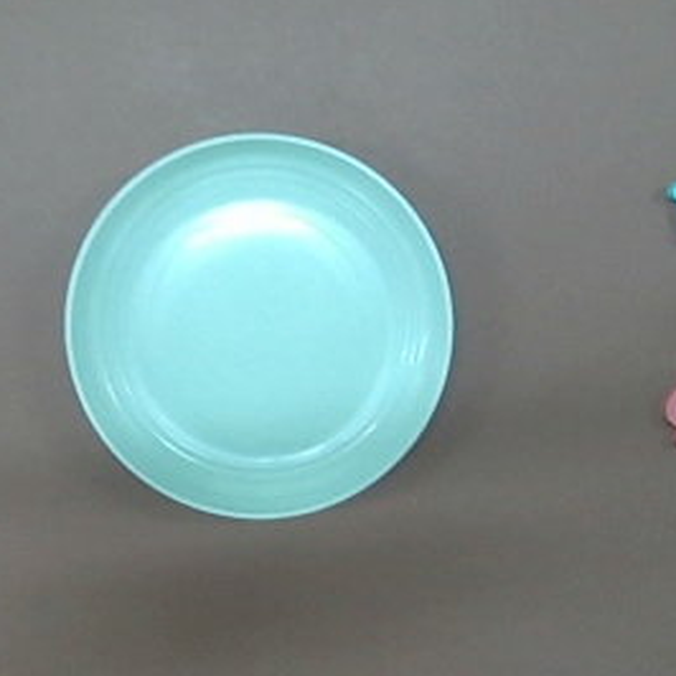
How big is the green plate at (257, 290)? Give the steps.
True size: about 19.6 cm
Opposite edges: (67, 326), (451, 326)
Size in the image = 451 - 67 = 384 px
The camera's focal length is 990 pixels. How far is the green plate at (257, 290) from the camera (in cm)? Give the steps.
Distance = focal length * true size / size in the image = 990 * 19.6 / 384 = 50.5 cm
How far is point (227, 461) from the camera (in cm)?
53.0
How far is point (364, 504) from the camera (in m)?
0.544
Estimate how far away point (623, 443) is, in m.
0.537
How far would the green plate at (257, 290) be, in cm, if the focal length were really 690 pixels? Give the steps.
Distance = focal length * true size / size in the image = 690 * 19.6 / 384 = 35.2 cm
